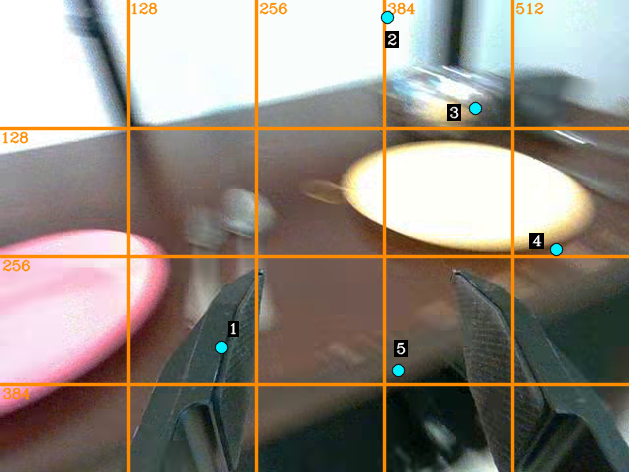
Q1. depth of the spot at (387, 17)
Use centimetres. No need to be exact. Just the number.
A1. 83

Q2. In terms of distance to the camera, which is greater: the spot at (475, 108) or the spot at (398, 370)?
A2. spot at (475, 108)

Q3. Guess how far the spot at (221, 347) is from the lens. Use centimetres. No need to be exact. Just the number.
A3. 7

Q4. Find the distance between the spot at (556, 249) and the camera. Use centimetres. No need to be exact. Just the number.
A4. 32

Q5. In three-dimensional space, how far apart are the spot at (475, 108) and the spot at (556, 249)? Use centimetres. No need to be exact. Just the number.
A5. 26

